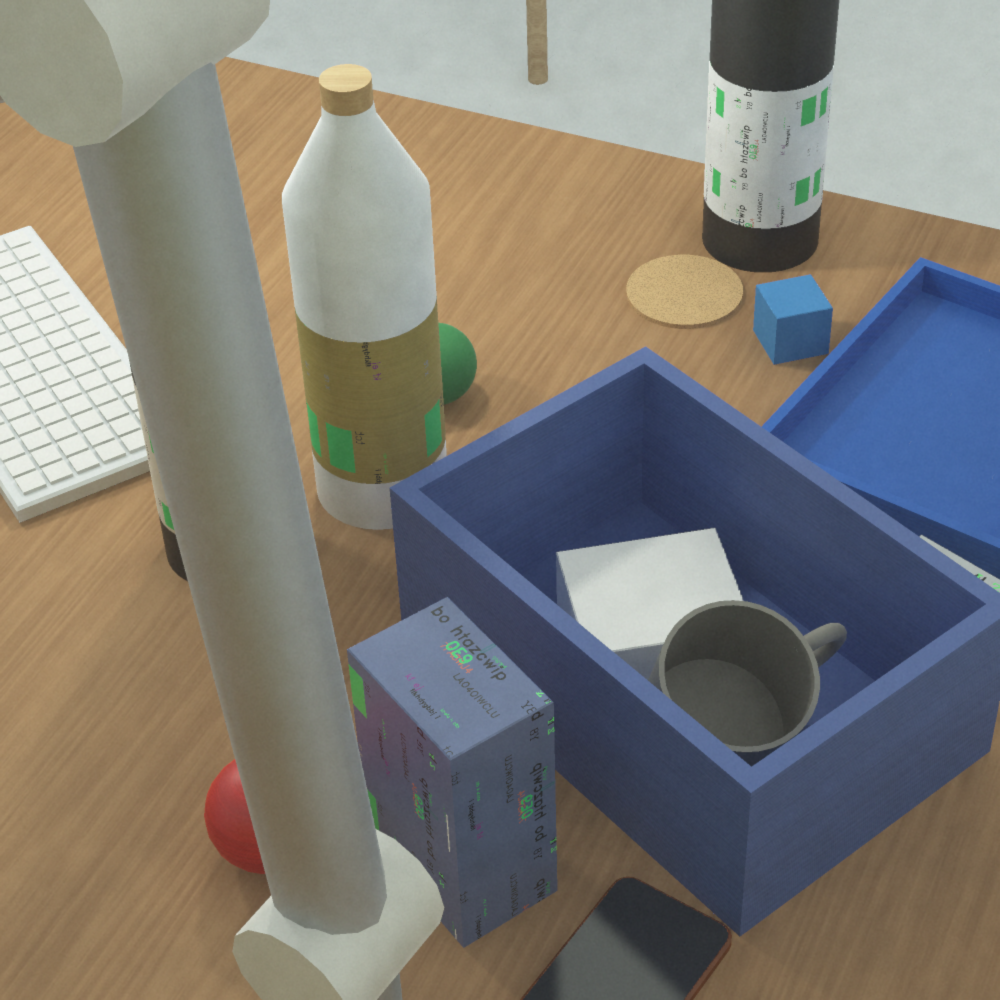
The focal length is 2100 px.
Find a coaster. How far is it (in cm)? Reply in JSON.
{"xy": [684, 291], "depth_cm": 154.4}
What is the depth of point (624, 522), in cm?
136.5
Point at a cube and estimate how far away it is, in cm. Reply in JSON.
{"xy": [792, 319], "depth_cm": 146.0}
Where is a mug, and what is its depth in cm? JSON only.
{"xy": [745, 673], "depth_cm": 120.8}
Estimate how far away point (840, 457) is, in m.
1.405
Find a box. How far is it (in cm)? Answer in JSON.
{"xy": [459, 764], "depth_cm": 102.9}
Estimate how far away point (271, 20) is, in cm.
310.4
